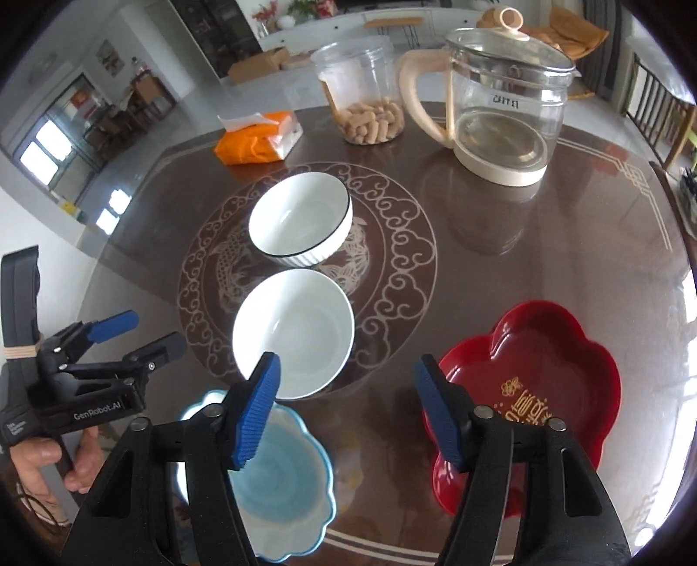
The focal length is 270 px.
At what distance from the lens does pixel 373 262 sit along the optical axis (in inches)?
11.21

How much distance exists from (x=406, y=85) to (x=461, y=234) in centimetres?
18.8

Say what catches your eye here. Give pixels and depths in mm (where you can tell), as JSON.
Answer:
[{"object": "blue scalloped plate", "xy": [279, 475], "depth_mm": 209}, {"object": "cream handle", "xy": [424, 96]}]

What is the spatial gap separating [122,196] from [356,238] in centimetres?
306.3

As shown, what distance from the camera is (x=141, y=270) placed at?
0.41m

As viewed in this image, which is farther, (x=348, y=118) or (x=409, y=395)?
(x=348, y=118)

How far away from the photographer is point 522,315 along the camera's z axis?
7.02 inches

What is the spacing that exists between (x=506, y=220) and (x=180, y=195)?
0.58 m

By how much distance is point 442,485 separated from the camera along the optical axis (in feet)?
0.48

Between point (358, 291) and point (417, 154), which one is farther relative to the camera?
point (417, 154)

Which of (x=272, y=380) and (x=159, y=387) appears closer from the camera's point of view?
(x=272, y=380)

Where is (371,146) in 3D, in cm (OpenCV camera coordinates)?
(4.1, -21.3, 36.3)

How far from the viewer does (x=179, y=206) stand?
449 millimetres

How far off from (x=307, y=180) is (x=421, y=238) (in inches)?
5.62

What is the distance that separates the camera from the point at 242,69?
191.8 centimetres

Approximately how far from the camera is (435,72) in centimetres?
21.7

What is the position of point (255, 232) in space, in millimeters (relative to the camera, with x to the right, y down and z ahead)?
(-95, -60, 272)

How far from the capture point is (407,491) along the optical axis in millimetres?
185
